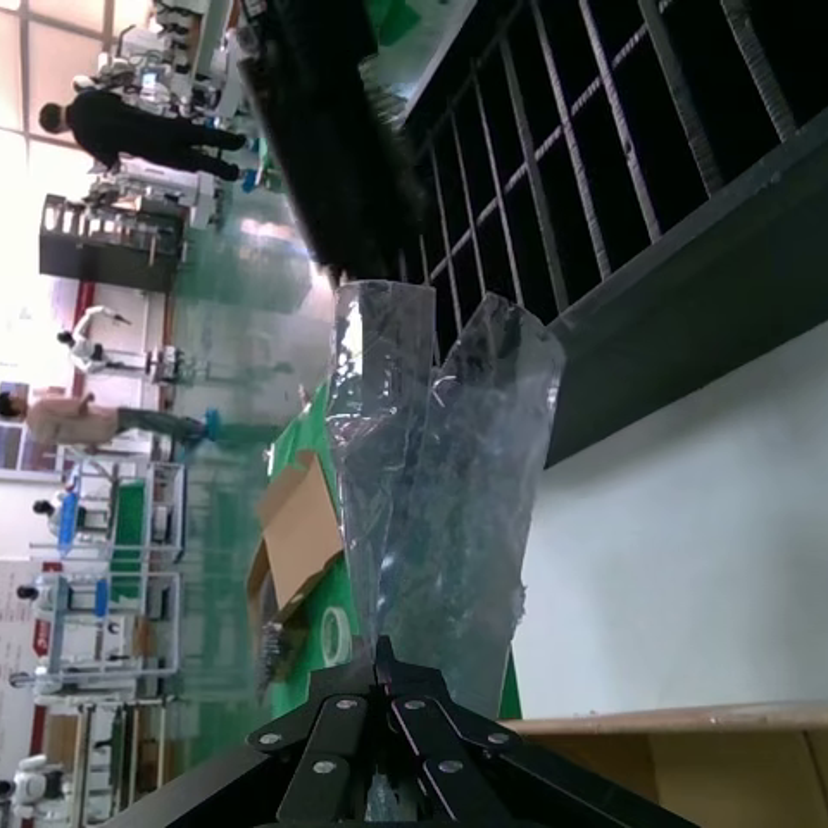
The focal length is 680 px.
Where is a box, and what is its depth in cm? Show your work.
Position in the image: (302, 542)
Edges: (287, 617), (311, 451)
Span in the image = sqrt((311 - 287)^2 + (617 - 451)^2) = 168 px
Physical span ≈ 30.2 cm
Depth = focal length * physical span / span in the image = 680 * 30.2 / 168 = 122.2 cm
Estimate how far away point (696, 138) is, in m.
0.353
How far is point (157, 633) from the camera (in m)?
6.511
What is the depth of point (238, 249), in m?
5.716
